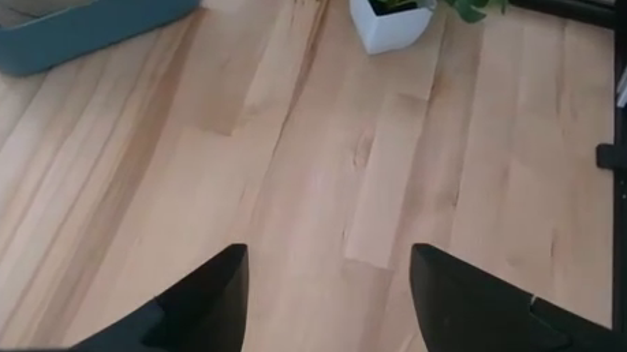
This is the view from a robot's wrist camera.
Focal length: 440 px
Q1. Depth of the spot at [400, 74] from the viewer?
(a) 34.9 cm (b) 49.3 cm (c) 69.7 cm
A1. b

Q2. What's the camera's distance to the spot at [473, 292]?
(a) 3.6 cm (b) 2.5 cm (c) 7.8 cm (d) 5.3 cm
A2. c

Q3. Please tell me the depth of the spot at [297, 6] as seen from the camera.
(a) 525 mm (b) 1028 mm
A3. a

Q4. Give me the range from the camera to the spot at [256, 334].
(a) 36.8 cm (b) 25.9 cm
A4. a

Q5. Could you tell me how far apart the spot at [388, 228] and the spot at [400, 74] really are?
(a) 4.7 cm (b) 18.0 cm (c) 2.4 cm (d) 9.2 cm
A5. b

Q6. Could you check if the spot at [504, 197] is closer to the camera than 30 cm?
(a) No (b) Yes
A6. a

